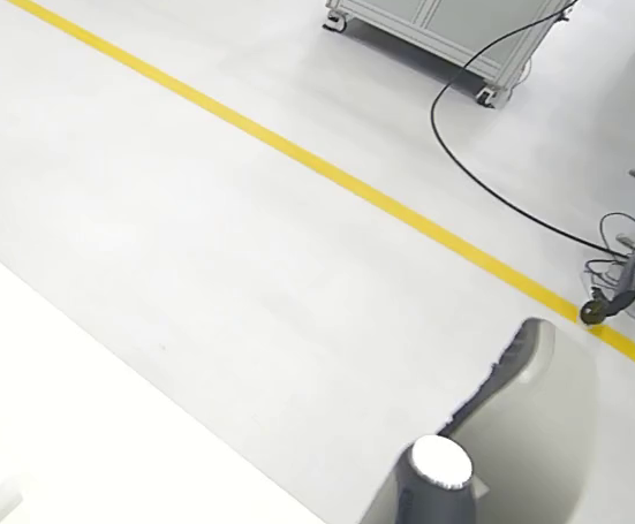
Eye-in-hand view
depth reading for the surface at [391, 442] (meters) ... 1.26
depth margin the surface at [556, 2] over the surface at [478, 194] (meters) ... 0.39
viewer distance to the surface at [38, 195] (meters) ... 1.38
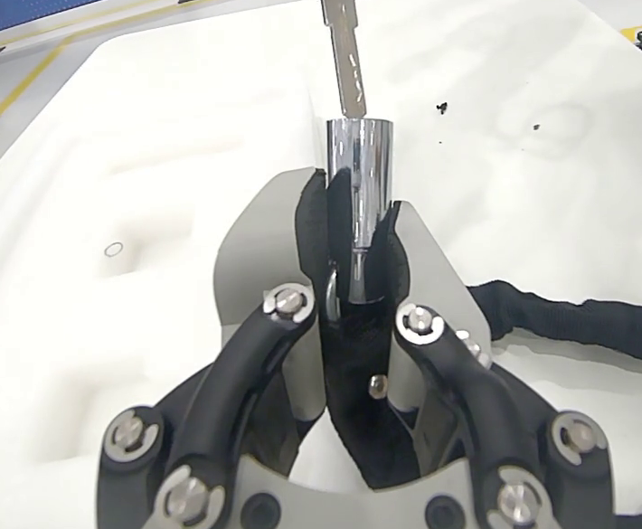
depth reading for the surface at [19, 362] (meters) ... 0.21
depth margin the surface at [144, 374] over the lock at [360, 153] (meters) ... 0.08
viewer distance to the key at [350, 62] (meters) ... 0.12
